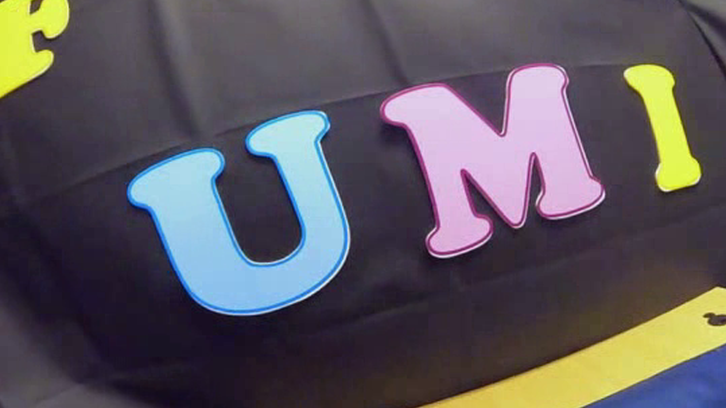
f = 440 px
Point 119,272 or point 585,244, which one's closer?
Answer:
point 119,272
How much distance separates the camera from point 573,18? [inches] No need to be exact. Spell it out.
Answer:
twenty-eight inches
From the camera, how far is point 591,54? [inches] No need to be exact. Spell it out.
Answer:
twenty-nine inches
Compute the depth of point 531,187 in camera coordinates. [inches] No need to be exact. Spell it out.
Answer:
twenty-seven inches
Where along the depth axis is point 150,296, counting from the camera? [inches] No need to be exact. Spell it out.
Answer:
twenty-three inches
